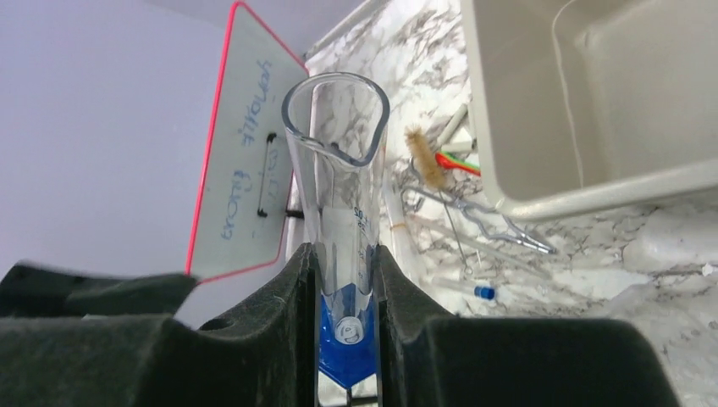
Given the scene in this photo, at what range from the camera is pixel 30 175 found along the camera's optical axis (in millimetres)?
639

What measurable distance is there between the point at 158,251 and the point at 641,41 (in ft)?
2.670

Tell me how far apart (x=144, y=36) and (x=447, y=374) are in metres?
0.907

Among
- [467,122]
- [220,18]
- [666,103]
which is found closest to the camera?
[666,103]

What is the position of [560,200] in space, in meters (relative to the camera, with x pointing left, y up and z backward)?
(-0.107, 0.003, -0.196)

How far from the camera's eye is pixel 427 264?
474mm

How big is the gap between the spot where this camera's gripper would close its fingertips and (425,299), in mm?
64

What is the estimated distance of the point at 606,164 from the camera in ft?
0.998

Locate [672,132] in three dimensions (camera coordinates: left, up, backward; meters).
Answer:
(-0.234, 0.055, -0.273)

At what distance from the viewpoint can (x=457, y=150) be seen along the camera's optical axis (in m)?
0.447

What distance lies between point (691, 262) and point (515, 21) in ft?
0.715

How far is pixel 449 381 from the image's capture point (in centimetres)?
3.3

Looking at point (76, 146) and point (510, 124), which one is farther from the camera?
point (76, 146)

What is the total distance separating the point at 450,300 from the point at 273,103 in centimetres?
46.0

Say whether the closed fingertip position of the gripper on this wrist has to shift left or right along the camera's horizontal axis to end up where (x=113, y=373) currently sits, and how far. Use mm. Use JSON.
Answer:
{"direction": "left", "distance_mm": 16}

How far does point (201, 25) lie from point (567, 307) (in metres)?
0.861

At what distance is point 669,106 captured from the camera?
0.276m

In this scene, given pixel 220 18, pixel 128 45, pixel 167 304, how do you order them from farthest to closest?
pixel 220 18 → pixel 128 45 → pixel 167 304

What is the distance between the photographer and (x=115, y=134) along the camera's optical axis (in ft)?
2.321

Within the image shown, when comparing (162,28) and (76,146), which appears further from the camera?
(162,28)

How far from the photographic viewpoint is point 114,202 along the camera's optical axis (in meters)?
0.705

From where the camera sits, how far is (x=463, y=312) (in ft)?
1.374

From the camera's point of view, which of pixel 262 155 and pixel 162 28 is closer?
pixel 262 155

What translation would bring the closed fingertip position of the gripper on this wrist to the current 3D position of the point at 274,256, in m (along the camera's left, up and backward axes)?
(0.178, -0.089, -0.629)

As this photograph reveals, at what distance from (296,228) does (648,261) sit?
64.0 centimetres

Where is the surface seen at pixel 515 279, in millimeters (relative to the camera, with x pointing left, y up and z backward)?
(-156, -74, -370)

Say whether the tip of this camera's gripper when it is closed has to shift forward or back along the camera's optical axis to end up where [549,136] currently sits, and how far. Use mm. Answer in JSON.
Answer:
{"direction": "forward", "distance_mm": 127}
